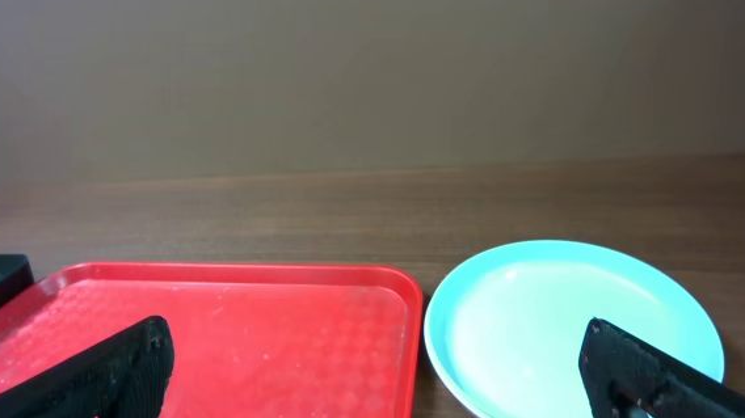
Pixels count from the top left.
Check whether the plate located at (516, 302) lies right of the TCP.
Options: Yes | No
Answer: Yes
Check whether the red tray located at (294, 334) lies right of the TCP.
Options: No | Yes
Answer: No
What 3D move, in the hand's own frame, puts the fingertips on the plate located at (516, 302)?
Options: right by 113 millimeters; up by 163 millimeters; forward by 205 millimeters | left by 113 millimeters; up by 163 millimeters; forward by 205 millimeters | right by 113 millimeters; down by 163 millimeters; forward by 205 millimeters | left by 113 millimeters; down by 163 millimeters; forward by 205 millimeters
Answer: right by 113 millimeters; down by 163 millimeters; forward by 205 millimeters
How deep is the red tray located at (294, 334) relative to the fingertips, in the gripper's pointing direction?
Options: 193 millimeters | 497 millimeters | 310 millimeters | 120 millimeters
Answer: 193 millimeters
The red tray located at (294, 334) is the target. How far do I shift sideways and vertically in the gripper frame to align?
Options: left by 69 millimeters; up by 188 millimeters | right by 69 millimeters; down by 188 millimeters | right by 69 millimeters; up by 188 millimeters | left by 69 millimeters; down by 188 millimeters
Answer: left by 69 millimeters; down by 188 millimeters
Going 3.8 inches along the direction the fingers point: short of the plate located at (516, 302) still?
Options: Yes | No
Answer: Yes
